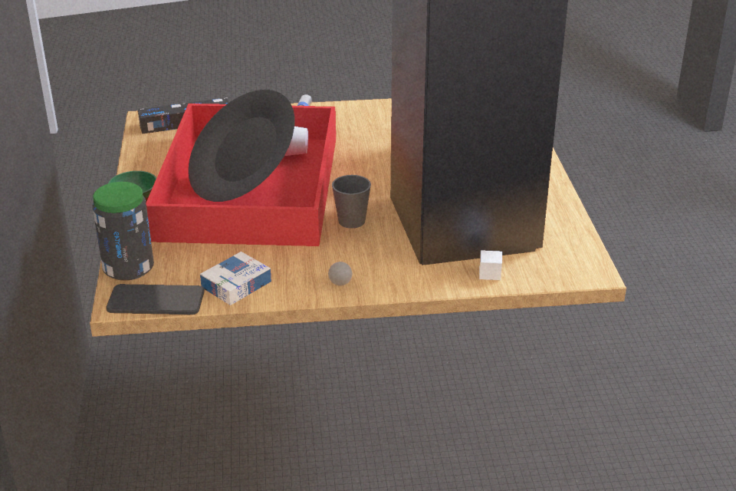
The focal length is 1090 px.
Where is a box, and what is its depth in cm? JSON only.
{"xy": [235, 278], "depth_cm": 177.3}
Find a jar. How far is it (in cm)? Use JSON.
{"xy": [123, 231], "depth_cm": 175.9}
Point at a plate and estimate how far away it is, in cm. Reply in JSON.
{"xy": [241, 145], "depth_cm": 201.0}
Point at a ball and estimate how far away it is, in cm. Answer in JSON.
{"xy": [340, 273], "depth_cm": 177.9}
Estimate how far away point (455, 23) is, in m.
1.622
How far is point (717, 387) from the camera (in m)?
2.585
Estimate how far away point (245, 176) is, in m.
1.961
